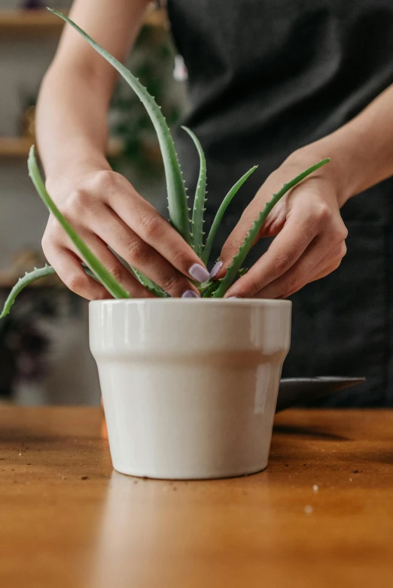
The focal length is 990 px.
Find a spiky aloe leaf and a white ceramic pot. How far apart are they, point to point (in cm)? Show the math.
Spiky aloe leaf: pixel (161, 132), depth: about 78.7 cm
White ceramic pot: pixel (189, 383), depth: about 75.1 cm
Gap in the image plane: about 19.7 cm
Depth gap = 78.7 - 75.1 = 3.6 cm
Total distance = sqrt(gap in the image plane^2 + depth gap^2) = sqrt(19.7^2 + 3.6^2) = 20.0 cm
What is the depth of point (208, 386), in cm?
75.3
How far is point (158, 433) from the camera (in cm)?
76.0
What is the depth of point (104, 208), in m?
0.83
